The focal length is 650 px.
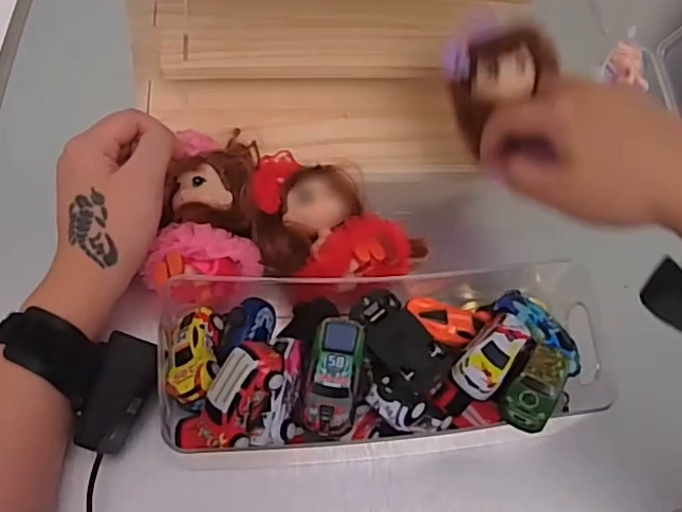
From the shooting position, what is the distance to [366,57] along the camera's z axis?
48.3 centimetres

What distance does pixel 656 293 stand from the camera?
33.5 centimetres

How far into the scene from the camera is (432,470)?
15.33 inches

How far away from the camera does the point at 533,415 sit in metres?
0.328

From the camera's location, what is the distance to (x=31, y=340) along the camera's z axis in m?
0.328

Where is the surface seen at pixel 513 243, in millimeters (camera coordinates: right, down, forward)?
(133, -8, 490)

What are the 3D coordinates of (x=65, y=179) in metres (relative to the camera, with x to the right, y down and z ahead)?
(-0.164, -0.044, 0.362)

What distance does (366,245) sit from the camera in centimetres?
39.0

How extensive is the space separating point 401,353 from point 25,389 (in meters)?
0.208

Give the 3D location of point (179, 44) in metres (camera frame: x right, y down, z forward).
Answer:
(-0.117, -0.155, 0.448)

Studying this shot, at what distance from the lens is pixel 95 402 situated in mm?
340

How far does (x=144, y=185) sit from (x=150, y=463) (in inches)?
6.65

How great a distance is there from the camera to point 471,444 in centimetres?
39.9

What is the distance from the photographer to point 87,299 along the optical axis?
35.0 centimetres
